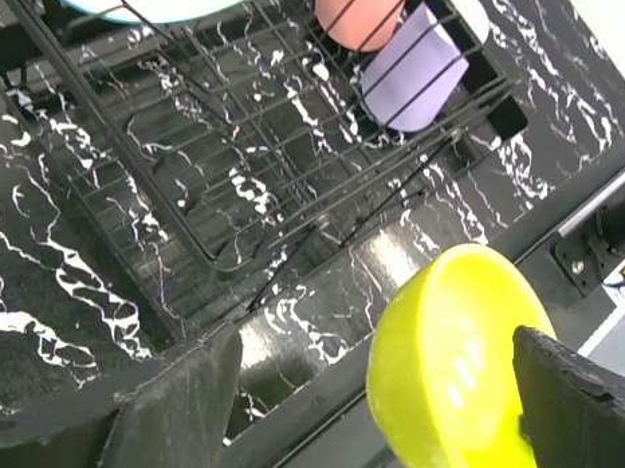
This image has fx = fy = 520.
What about the bowl @ column 468, row 397, within 7.6 centimeters of the jaw tips? Answer: Nope.
